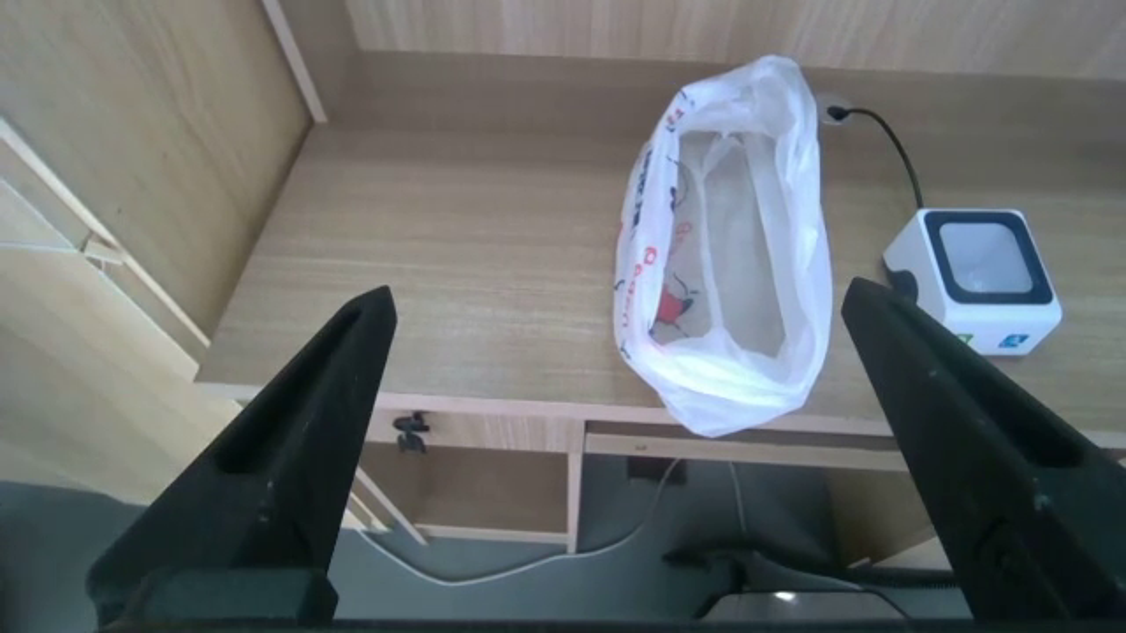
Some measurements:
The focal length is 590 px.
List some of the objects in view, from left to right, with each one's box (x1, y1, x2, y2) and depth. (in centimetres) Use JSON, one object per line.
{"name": "white plastic bag", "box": [614, 56, 832, 436], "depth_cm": 51.3}
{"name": "white scanner box", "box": [883, 209, 1063, 355], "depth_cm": 46.2}

